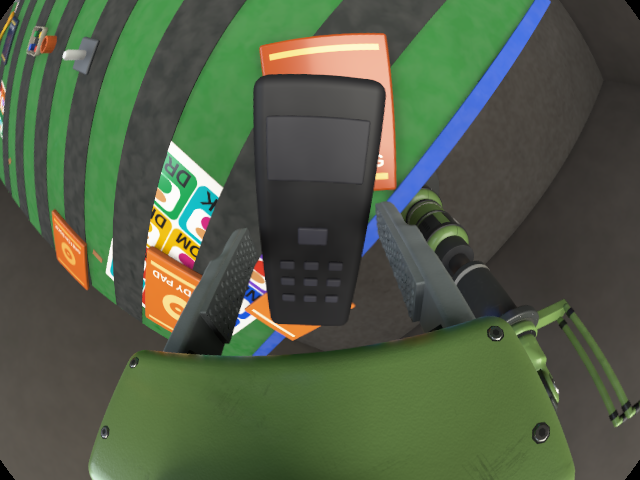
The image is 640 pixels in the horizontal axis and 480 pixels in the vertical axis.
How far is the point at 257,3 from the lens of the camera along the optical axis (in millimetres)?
234

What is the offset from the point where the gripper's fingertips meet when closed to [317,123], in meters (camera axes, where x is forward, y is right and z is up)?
(-0.042, 0.003, 0.049)

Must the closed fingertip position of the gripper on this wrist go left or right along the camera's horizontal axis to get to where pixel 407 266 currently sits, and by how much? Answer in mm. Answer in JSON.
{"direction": "right", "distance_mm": 37}

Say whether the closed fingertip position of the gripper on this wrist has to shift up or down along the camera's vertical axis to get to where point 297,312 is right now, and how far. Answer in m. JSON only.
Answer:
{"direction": "down", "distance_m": 0.067}

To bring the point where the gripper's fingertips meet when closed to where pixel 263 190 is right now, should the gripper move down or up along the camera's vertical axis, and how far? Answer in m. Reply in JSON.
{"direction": "up", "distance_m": 0.020}

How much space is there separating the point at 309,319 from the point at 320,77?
0.570 feet

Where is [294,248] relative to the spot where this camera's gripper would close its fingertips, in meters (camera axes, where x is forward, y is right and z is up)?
(0.002, -0.012, -0.013)

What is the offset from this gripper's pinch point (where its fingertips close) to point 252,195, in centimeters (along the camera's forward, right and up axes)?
(26.2, -11.8, 7.3)

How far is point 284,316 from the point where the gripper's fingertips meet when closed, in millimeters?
86

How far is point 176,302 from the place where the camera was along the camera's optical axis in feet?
1.75

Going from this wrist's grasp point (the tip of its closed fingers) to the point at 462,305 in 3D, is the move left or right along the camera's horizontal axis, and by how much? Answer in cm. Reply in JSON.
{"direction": "right", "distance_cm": 4.7}

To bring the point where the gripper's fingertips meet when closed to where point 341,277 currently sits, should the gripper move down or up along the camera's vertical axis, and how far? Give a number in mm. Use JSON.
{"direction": "down", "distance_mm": 34}

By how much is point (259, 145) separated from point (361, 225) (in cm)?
7.5

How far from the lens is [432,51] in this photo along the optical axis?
0.27 m

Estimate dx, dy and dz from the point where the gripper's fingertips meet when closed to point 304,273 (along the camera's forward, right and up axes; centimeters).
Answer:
(1.4, -0.6, -3.1)

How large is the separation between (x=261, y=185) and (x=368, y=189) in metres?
0.06

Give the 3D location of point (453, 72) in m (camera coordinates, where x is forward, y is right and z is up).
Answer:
(0.280, 0.227, 0.285)

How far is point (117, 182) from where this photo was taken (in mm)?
392

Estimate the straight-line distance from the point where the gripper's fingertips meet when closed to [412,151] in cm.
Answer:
30.5

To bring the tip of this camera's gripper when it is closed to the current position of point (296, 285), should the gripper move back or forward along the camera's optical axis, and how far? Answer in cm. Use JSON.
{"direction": "forward", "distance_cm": 2.0}
